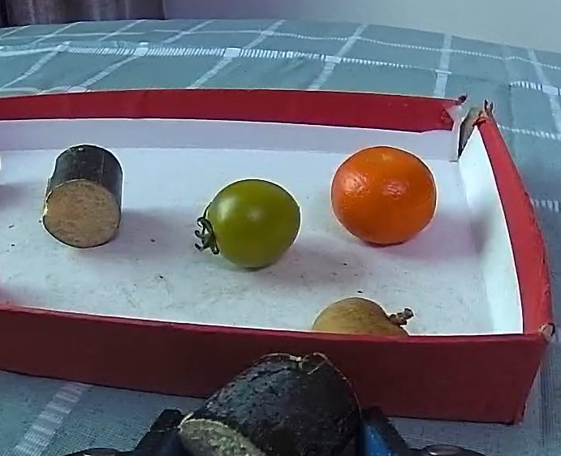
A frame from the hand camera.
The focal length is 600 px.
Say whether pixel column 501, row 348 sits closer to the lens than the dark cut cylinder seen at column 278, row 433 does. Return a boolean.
False
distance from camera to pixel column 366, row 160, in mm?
Approx. 247 mm
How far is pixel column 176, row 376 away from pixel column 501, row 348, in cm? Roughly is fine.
Approx. 9 cm
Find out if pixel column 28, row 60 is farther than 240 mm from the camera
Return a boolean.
True
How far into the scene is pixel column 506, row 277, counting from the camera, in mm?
Approx. 210 mm
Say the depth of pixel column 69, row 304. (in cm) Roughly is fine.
Approx. 22 cm
